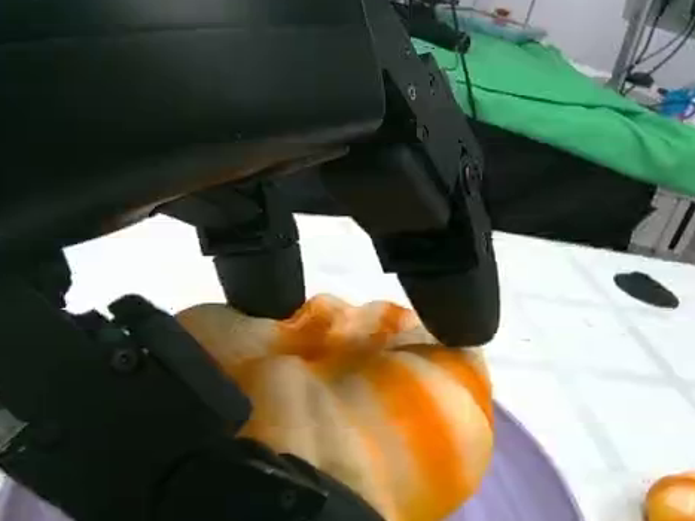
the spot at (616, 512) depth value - 0.26 m
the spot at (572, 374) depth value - 0.36 m
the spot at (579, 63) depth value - 1.98 m
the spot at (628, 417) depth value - 0.33 m
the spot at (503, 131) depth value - 0.68 m
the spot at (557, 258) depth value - 0.52 m
